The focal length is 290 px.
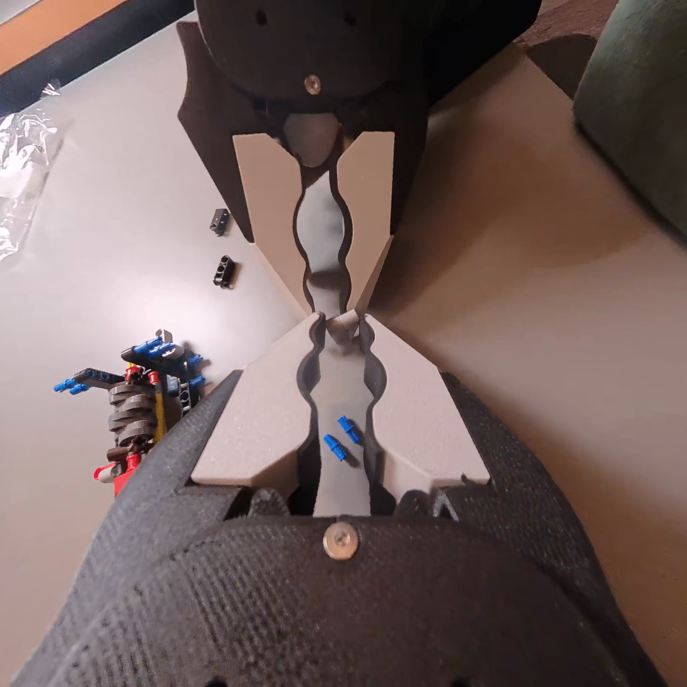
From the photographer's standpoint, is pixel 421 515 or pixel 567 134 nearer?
pixel 421 515

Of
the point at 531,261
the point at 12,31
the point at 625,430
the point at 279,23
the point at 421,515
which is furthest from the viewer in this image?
the point at 12,31

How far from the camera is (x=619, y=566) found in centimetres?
11.3

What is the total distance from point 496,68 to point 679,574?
0.312 meters

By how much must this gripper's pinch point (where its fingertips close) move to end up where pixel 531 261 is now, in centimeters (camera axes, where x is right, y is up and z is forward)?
(10.6, 3.2, 1.0)

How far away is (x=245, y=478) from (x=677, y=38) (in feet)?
0.773

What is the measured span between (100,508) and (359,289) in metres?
0.208

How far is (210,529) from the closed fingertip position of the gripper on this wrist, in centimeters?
11.3

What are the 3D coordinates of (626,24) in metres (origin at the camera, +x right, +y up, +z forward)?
(0.135, 0.153, 0.138)

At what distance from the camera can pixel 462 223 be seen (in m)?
0.181

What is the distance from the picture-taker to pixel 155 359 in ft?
0.574

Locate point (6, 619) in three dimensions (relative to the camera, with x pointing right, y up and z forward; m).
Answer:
(-0.199, -0.163, 0.170)

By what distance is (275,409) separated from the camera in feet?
0.266

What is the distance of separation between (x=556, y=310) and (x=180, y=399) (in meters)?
0.222

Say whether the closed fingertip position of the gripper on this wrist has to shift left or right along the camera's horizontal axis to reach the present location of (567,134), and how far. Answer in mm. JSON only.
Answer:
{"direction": "right", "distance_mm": 142}

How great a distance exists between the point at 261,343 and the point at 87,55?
1.790 ft

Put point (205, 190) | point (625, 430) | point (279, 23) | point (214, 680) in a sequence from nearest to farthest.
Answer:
1. point (214, 680)
2. point (279, 23)
3. point (625, 430)
4. point (205, 190)

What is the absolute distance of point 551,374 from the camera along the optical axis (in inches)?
5.58

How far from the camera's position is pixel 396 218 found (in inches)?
5.35

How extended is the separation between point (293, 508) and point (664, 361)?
0.623 feet

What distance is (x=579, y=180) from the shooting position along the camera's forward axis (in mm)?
171

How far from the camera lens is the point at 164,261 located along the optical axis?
0.240m

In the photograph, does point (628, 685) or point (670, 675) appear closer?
point (628, 685)

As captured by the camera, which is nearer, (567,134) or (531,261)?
(531,261)

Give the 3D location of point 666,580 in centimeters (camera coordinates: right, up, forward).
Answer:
(12.2, -9.0, 10.9)

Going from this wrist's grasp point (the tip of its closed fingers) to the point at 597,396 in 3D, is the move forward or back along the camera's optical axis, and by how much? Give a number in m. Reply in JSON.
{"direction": "back", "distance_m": 0.019}

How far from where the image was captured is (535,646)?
0.130 ft
